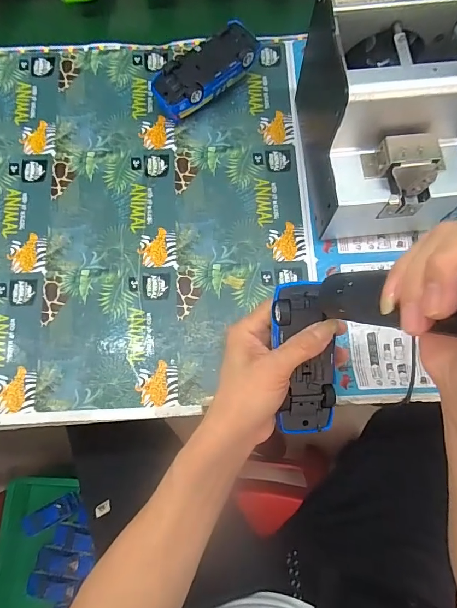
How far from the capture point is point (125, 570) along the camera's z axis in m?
0.308

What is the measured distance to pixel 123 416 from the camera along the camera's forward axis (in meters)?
0.372

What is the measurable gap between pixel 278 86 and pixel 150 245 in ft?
0.838

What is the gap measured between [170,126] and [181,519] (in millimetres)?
413

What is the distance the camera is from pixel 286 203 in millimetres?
425

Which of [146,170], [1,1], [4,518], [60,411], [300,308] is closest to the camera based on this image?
[300,308]

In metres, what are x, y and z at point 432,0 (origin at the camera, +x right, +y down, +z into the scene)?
(0.164, -0.245, 0.305)

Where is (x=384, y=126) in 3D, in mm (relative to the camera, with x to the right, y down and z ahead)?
(137, -156, 331)

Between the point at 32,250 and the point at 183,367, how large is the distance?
0.211 meters

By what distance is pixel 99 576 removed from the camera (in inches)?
12.57

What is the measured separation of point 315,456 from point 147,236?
84.3 cm

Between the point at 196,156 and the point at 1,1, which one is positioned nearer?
the point at 196,156

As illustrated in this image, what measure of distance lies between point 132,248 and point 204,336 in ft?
0.412

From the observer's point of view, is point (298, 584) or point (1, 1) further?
point (1, 1)

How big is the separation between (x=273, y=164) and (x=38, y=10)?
0.427 metres

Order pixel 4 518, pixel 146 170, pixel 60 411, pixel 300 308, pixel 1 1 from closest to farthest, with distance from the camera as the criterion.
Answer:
pixel 300 308 < pixel 60 411 < pixel 146 170 < pixel 1 1 < pixel 4 518

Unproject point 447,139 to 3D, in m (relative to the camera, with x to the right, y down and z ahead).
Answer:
(0.203, -0.153, 0.350)

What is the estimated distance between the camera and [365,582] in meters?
0.435

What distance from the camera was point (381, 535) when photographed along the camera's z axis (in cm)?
48.1

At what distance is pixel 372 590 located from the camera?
433mm

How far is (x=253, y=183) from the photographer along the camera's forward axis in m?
0.431

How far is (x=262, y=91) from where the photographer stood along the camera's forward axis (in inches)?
18.16
